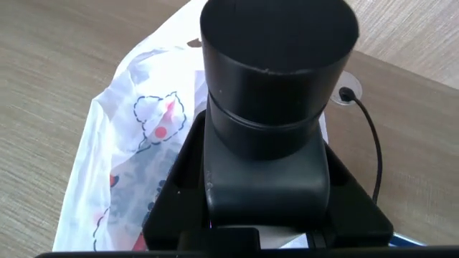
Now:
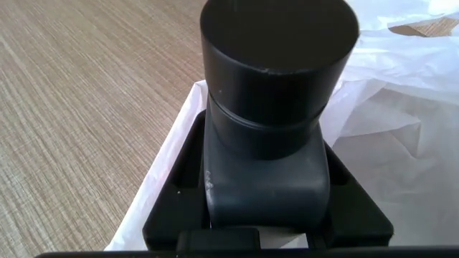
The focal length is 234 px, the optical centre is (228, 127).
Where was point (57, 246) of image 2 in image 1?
[49, 224]
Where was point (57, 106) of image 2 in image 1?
[5, 147]
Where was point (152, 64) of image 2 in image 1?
[63, 94]
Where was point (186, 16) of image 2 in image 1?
[75, 46]
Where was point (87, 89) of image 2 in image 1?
[22, 128]
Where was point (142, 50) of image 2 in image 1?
[51, 85]
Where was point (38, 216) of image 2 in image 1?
[28, 215]
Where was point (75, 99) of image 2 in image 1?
[17, 138]
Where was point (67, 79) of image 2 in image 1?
[3, 126]
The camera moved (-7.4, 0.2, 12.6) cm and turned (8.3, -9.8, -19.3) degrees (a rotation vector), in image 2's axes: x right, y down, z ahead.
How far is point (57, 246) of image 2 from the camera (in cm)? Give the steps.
Match in image 1: (49, 224)
Lens distortion: small
With the camera's turn undone = (49, 224) rotated by (-8.3, 9.8, 19.3) degrees = (73, 196)
Disparity in y = 196 - 246 = -50 px
Pixels from centre = 196 - 127 = 69 px
Depth = (focal length × move down - pixels from centre × move ahead) / disparity = (234 × 0.2 - 69 × 12.6) / (-50) = (46.8 - 869.4) / (-50) = -822.6 / (-50) = 16.5 cm
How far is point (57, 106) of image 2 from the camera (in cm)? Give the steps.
Match in image 1: (5, 147)
Lens distortion: small
With the camera's turn undone = (5, 147) rotated by (-8.3, 9.8, 19.3) degrees = (70, 116)
Disparity in x = 70 - 57 = 13 px
Pixels from centre = 70 - 228 = -158 px
Depth = (focal length × move right - pixels from centre × move ahead) / disparity = (234 × (-7.4) - (-158) × 12.6) / 13 = (-1731.6 - (-1990.8)) / 13 = 259.2 / 13 = 19.9 cm
